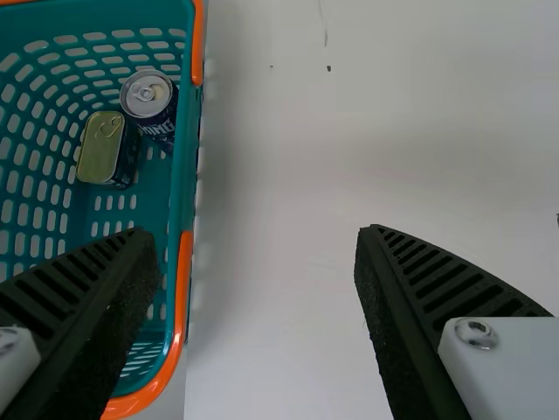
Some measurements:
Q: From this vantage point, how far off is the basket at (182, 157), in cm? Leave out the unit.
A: 25.9
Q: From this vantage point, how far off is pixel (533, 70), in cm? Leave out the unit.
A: 31.7
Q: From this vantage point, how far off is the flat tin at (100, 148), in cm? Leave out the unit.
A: 44.5
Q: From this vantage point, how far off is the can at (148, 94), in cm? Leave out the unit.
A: 33.6
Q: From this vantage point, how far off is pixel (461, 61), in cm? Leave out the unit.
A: 32.7
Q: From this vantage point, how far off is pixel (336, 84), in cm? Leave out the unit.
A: 33.3
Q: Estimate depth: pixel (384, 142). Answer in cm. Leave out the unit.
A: 31.5
